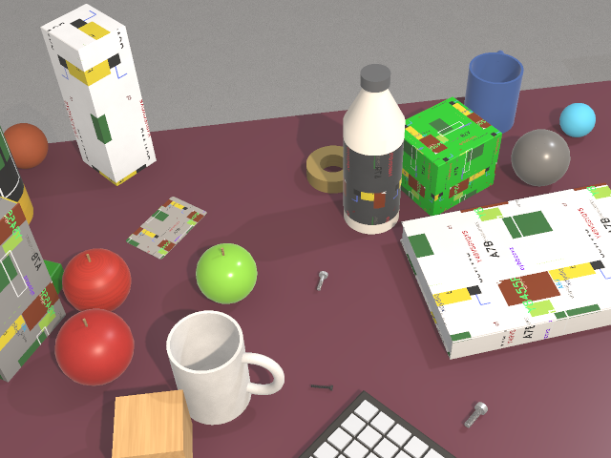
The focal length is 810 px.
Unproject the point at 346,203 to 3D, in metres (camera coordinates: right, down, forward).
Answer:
(0.046, -0.029, 0.916)

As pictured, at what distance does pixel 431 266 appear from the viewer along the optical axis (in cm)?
84.9

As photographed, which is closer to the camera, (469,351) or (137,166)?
(469,351)

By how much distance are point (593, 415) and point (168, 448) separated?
1.283ft

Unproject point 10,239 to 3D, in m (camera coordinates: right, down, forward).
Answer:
(-0.270, 0.009, 0.741)

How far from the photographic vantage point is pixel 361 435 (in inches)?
28.83

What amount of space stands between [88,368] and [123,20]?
87.63 inches

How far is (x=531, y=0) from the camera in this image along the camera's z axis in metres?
2.761

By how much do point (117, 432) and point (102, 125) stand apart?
1.247 feet

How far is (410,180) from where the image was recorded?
0.943 m

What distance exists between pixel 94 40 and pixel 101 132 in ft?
0.371

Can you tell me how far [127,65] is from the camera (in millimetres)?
910

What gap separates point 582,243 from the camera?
86.2 centimetres

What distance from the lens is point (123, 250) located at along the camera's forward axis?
3.022 feet

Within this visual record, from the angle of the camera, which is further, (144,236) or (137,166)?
(137,166)

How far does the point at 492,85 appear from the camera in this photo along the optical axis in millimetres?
978

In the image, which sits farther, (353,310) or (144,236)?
(144,236)

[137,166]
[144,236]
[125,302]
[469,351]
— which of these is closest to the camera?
[469,351]

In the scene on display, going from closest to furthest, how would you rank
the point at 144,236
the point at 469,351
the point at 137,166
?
the point at 469,351 → the point at 144,236 → the point at 137,166

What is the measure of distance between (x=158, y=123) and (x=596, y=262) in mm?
1740

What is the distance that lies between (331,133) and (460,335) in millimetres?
365

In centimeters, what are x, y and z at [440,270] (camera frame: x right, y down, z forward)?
(14.1, 4.3, 84.5)

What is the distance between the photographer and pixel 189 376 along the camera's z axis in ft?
2.321
